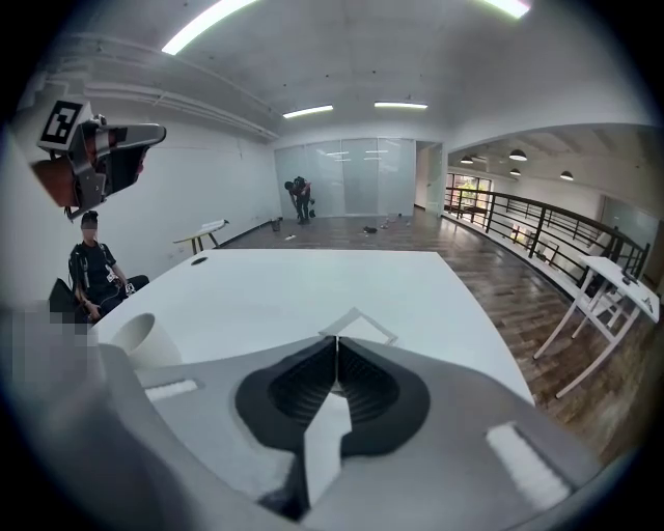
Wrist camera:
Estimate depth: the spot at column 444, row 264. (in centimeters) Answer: Approximately 33 centimeters
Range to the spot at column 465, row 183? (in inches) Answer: Approximately 152 inches
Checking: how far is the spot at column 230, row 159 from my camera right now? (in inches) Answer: Approximately 106 inches
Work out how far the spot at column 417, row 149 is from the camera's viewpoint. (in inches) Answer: Approximately 160 inches
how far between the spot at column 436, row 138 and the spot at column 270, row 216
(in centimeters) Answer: Approximately 523 centimeters
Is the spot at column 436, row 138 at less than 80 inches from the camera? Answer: No
